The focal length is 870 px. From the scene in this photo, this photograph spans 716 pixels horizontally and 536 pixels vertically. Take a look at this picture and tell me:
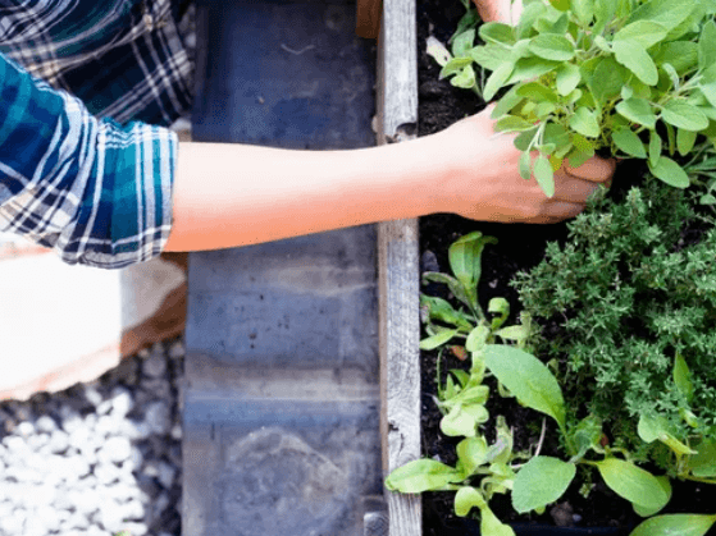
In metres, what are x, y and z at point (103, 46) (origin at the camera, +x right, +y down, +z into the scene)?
(-0.34, -0.30, 1.19)

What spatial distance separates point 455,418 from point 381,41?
580 millimetres

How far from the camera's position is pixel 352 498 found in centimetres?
128

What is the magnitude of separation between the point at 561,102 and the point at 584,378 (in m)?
0.31

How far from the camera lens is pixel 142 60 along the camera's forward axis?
1.27m

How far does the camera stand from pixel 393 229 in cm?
104

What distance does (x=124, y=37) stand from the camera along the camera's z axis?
1202mm

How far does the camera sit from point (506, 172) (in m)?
0.93

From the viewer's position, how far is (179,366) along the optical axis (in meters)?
1.49

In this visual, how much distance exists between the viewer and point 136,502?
4.75ft

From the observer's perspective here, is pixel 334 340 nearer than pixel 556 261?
No

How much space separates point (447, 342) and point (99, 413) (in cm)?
72

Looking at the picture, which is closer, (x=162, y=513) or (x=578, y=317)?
(x=578, y=317)

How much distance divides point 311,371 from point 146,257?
1.44 ft

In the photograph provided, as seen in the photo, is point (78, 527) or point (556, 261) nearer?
point (556, 261)

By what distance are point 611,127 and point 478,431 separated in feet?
1.23

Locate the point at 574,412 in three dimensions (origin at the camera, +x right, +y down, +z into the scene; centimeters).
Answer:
(24, 16, 95)

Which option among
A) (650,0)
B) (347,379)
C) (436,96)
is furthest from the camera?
(347,379)

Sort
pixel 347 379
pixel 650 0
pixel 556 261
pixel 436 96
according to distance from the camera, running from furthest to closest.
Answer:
1. pixel 347 379
2. pixel 436 96
3. pixel 556 261
4. pixel 650 0

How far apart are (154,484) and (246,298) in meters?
0.37

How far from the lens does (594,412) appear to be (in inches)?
35.8

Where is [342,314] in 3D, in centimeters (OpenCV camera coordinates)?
(-2, 7, 134)

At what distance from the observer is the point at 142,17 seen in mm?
1205
